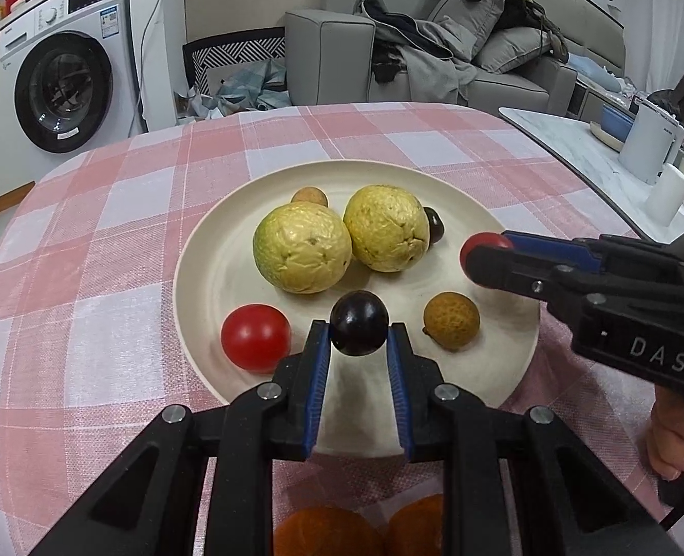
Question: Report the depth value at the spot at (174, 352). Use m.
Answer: Close to 0.147 m.

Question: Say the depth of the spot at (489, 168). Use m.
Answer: About 0.287 m.

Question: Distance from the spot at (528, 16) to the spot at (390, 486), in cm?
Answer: About 172.8 cm apart.

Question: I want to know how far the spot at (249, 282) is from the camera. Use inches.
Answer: Approximately 6.8 in.

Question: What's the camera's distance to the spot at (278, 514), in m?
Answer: Roughly 0.102 m.

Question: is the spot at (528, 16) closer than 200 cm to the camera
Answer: yep

